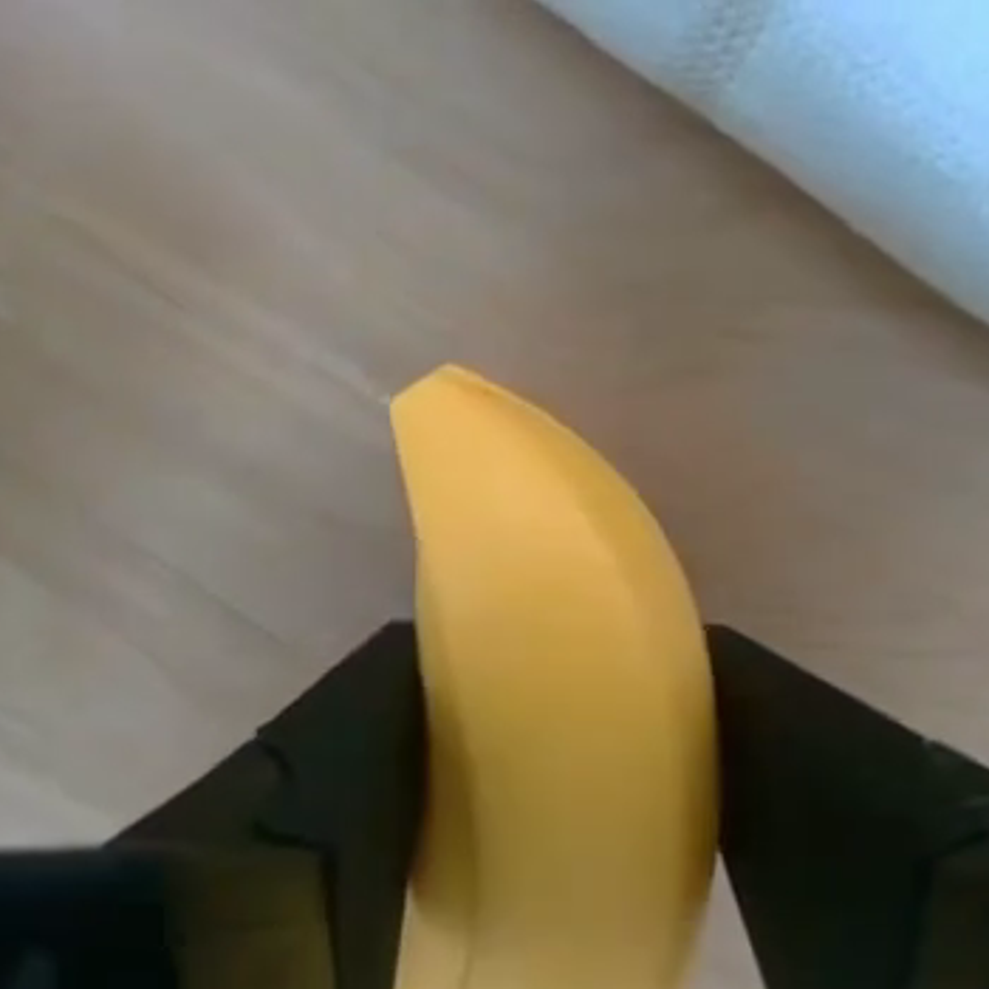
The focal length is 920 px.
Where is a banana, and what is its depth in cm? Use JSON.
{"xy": [572, 806], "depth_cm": 8.7}
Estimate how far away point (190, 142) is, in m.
0.110
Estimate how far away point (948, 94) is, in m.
0.083
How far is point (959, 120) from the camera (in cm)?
8.3
